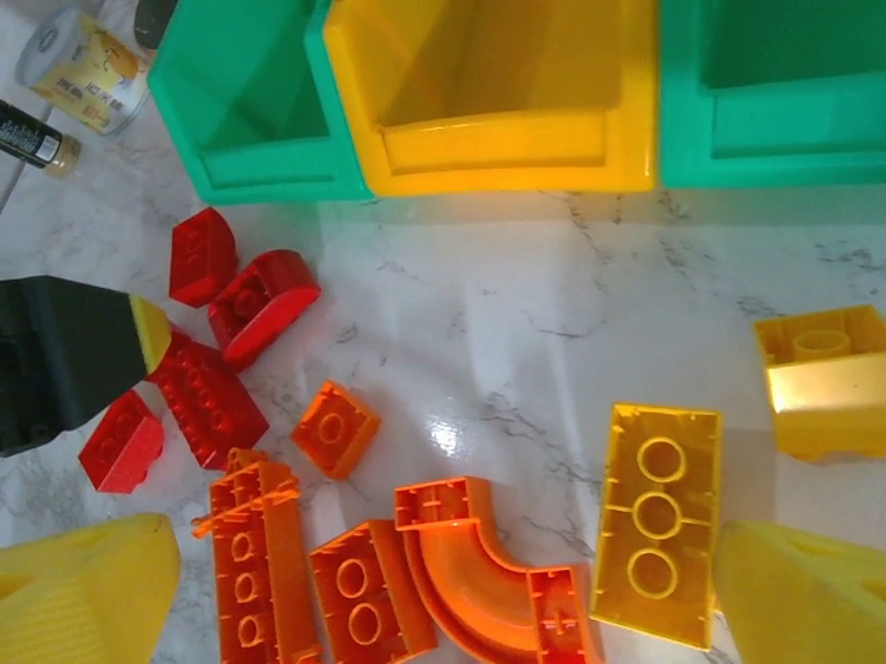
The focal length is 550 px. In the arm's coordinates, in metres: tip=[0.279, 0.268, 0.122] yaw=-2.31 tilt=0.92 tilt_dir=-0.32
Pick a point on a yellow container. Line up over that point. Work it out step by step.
Yellow container: pixel (499, 83)
Where the gripper would land: (599, 552)
Error right in the image ≈ -0.023 m
Error up in the image ≈ 0.206 m
Image right, in the arm's axes = (cos(yaw), sin(yaw)) = (cos(-2.31), sin(-2.31)) = (-0.674, -0.739)
Image up, in the arm's axes = (-sin(yaw), cos(yaw)) = (0.739, -0.674)
Move = error right × image right + error up × image up = -0.023 × (-0.674, -0.739) + 0.206 × (0.739, -0.674) = (0.168, -0.122) m
Goal = tip + move = (0.279, 0.268) + (0.168, -0.122) = (0.447, 0.146) m
Distance to move = √(0.168² + (-0.122)²) = 0.208 m
Lined up before the move (within 0.02 m)? 0.208 ≥ 0.02, so no
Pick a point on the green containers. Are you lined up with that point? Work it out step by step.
Green containers: pixel (242, 112)
Where the gripper would land: (599, 552)
Error right in the image ≈ -0.164 m
Error up in the image ≈ 0.226 m
Image right, in the arm's axes = (cos(yaw), sin(yaw)) = (cos(-2.31), sin(-2.31)) = (-0.674, -0.739)
Image up, in the arm's axes = (-sin(yaw), cos(yaw)) = (0.739, -0.674)
Move = error right × image right + error up × image up = -0.164 × (-0.674, -0.739) + 0.226 × (0.739, -0.674) = (0.278, -0.031) m
Goal = tip + move = (0.279, 0.268) + (0.278, -0.031) = (0.557, 0.237) m
Distance to move = √(0.278² + (-0.031)²) = 0.280 m
Lined up (within 0.02 m)? 0.280 ≥ 0.02, so no
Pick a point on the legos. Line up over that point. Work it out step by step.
Legos: pixel (658, 526)
Where the gripper would land: (599, 552)
Error right in the image ≈ 0.022 m
Error up in the image ≈ 0.007 m
Image right, in the arm's axes = (cos(yaw), sin(yaw)) = (cos(-2.31), sin(-2.31)) = (-0.674, -0.739)
Image up, in the arm's axes = (-sin(yaw), cos(yaw)) = (0.739, -0.674)
Move = error right × image right + error up × image up = 0.022 × (-0.674, -0.739) + 0.007 × (0.739, -0.674) = (-0.010, -0.021) m
Goal = tip + move = (0.279, 0.268) + (-0.010, -0.021) = (0.269, 0.247) m
Distance to move = √((-0.010)² + (-0.021)²) = 0.023 m
Lined up before the move (within 0.02 m)? 0.023 ≥ 0.02, so no
